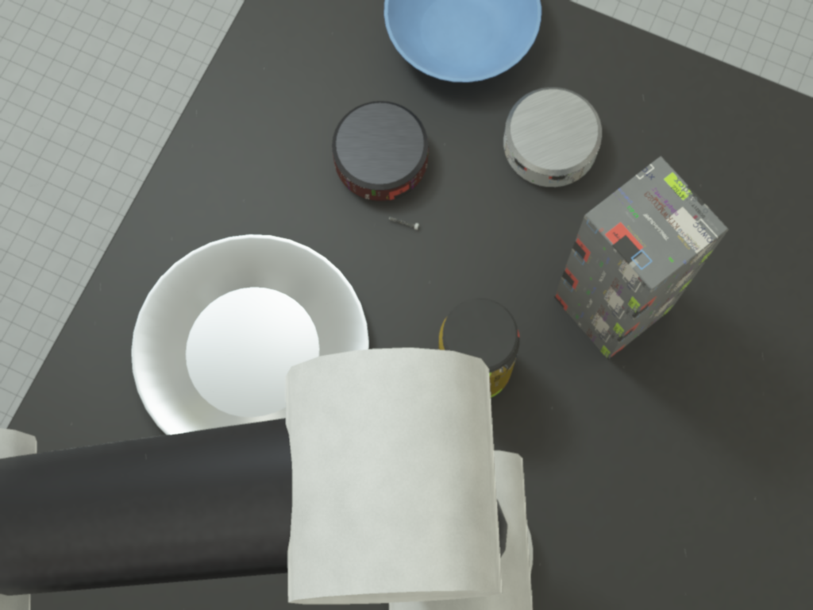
Using depth, how far is the can near (552, 137) from the plate near (238, 331)?
Answer: 12.7 inches.
Guess how far pixel (668, 479) is from the lens.
Answer: 40.5 inches.
If I'm looking through this camera, how far away is the can near (552, 137)?
Answer: 42.4 inches.
